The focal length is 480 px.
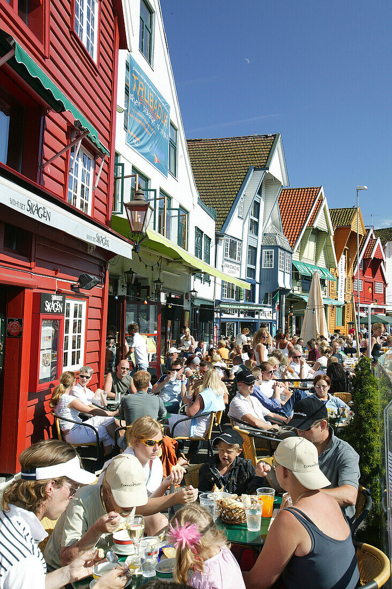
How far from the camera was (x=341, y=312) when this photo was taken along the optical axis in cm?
4544

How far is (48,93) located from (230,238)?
20.3 metres

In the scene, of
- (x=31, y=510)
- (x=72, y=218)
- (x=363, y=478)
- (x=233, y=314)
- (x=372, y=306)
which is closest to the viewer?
(x=31, y=510)

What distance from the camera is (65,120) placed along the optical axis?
25.5 feet

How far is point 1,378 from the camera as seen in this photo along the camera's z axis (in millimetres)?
6090

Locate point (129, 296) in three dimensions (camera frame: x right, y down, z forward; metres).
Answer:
(-1.77, 0.06, 12.73)

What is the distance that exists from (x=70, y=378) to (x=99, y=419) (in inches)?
27.8

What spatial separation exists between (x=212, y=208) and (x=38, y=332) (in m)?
19.7

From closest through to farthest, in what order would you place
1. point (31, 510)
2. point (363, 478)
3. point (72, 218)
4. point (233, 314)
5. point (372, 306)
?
point (31, 510) → point (363, 478) → point (72, 218) → point (233, 314) → point (372, 306)

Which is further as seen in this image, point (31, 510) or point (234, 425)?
point (234, 425)

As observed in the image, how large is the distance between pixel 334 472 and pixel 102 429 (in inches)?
144

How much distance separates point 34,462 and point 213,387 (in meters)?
4.63

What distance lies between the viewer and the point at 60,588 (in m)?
2.50

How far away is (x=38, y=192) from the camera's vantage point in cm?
605

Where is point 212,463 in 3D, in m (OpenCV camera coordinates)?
(0.16, 1.55, 4.41)

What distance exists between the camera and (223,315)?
83.9 ft

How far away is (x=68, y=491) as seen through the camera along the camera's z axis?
8.96 ft

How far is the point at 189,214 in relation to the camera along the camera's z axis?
19.3 meters

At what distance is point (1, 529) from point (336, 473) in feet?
9.20

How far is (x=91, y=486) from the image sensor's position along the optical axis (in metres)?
3.10

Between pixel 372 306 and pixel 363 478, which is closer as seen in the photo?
pixel 363 478

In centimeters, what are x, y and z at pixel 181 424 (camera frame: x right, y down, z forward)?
(-21, 189, 698)

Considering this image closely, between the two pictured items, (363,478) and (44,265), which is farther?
(44,265)
